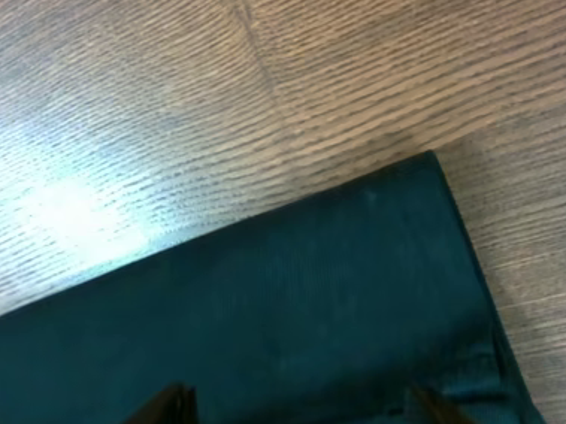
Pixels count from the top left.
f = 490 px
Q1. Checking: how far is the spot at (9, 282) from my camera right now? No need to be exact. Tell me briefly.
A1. I'd say 24cm.

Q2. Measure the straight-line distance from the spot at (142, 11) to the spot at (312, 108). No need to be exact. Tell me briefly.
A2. Looks like 8cm.

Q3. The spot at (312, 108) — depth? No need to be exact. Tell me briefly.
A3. Depth: 19cm.

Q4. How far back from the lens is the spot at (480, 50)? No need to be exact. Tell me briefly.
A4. The depth is 17cm.

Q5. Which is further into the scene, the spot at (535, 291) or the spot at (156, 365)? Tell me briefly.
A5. The spot at (156, 365) sits farther back.

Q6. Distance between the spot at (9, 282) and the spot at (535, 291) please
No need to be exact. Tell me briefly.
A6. About 24cm.

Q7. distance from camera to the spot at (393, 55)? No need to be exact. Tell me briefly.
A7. It's 18cm away.

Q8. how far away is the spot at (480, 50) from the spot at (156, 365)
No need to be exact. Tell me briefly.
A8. Around 19cm.

